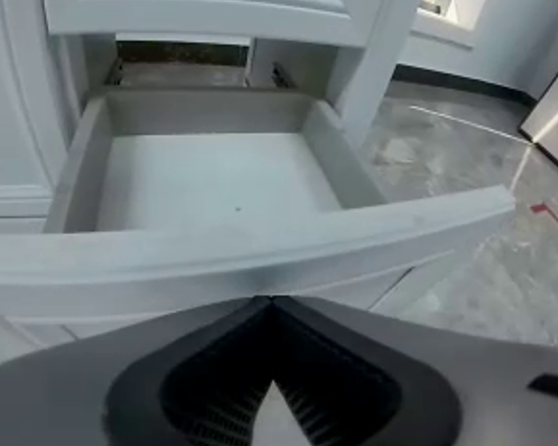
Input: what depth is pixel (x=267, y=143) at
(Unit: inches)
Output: 13.4 inches
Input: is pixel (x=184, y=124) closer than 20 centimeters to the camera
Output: no
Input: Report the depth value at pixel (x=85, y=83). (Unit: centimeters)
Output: 24.8 centimeters
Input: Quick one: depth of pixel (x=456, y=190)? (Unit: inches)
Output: 35.2 inches
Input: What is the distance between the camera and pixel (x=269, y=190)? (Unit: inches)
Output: 11.8 inches
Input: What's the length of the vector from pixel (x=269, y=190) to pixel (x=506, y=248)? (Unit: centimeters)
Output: 83.4 centimeters
